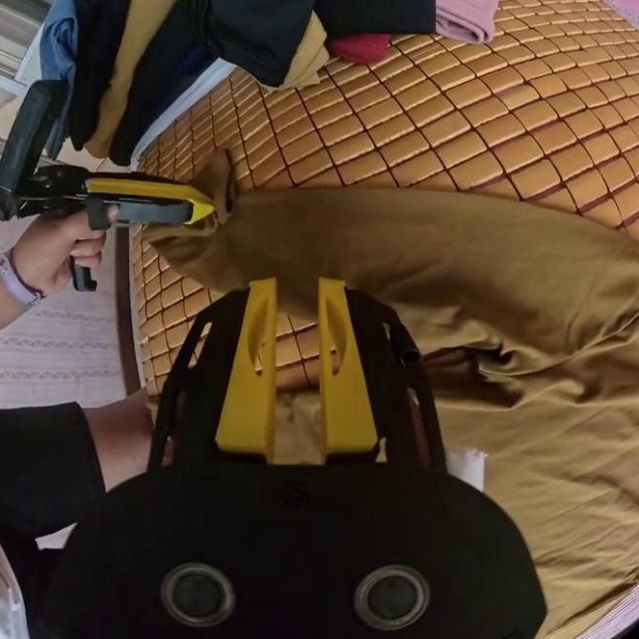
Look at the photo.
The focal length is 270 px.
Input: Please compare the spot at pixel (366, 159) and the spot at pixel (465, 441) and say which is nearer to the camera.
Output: the spot at pixel (465, 441)
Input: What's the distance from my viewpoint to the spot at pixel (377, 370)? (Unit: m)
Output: 0.079 metres
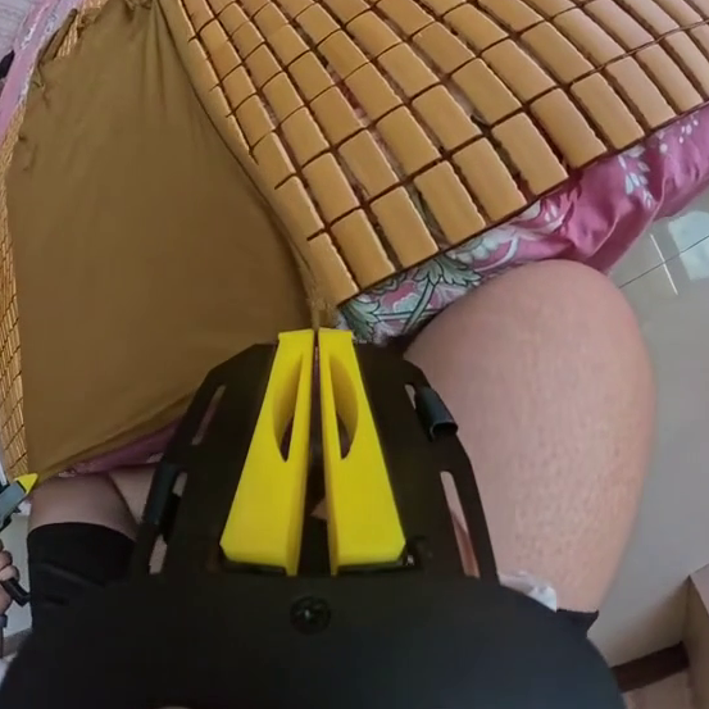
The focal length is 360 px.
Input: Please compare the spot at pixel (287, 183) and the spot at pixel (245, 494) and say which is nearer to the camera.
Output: the spot at pixel (245, 494)
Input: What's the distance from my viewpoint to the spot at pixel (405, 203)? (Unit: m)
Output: 0.167 metres
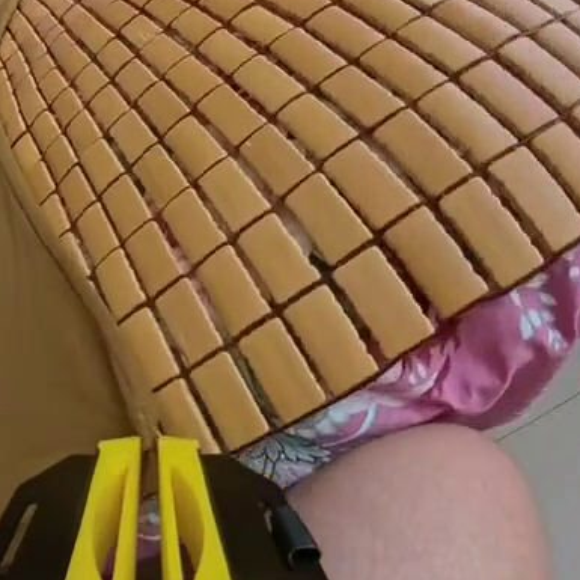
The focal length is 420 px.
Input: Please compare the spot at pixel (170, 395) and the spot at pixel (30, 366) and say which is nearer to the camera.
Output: the spot at pixel (170, 395)
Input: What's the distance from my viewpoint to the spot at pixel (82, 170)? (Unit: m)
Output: 0.239 metres
